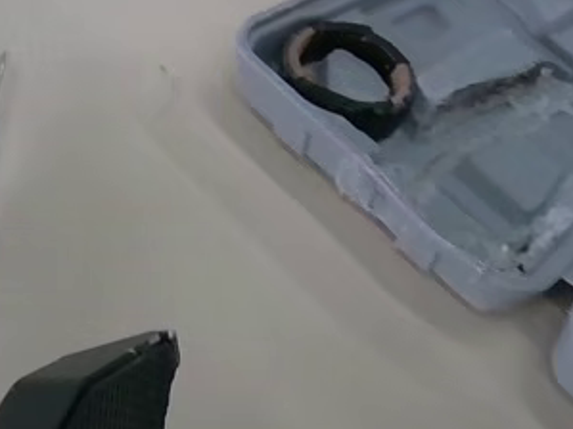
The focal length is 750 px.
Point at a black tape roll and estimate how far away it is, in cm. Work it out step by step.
Pixel: (317, 41)
Edge pixels: (291, 36), (408, 105)
Size in pixels = √((408 − 291)² + (105 − 36)²) = 136 px
Actual size ≈ 4.2 cm
Depth = focal length × actual size ÷ size in pixels = 750 × 4.2 ÷ 136 = 23.2 cm
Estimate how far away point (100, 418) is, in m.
0.077
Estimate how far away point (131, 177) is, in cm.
20.6
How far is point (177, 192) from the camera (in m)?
0.208
